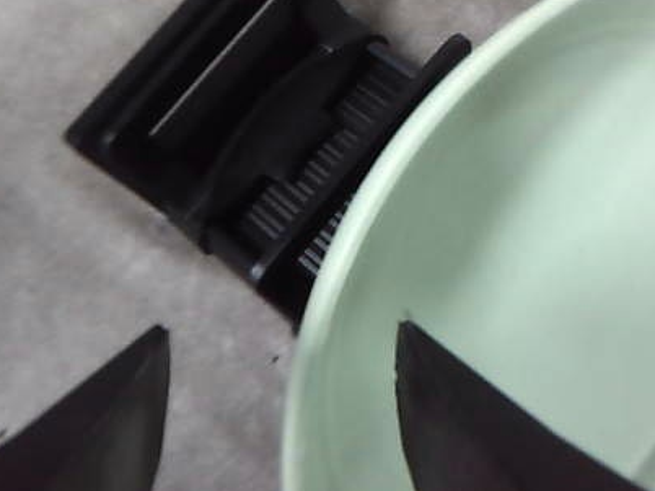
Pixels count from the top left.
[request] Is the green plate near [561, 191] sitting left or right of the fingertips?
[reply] right
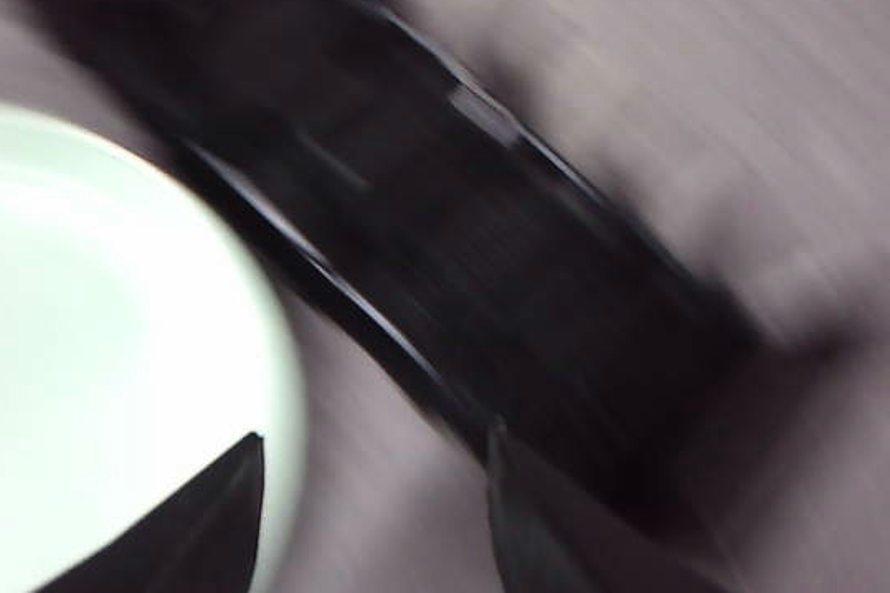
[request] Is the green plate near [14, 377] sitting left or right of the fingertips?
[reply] left
